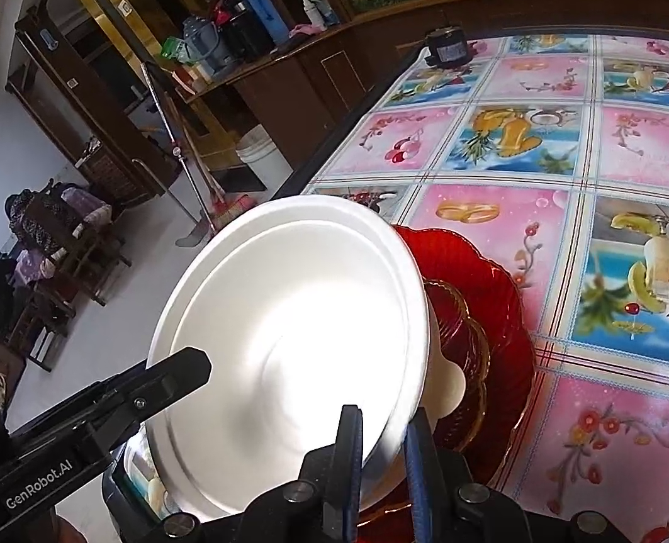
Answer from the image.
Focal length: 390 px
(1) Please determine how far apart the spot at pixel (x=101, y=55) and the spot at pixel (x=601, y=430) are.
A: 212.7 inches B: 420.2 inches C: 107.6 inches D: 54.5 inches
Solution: A: 212.7 inches
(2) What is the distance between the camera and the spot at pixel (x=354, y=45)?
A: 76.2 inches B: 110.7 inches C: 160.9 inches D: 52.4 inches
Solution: D: 52.4 inches
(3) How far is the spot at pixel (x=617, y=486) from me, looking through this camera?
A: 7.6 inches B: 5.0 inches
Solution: B: 5.0 inches
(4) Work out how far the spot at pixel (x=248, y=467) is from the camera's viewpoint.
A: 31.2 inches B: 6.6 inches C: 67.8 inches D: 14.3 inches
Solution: B: 6.6 inches
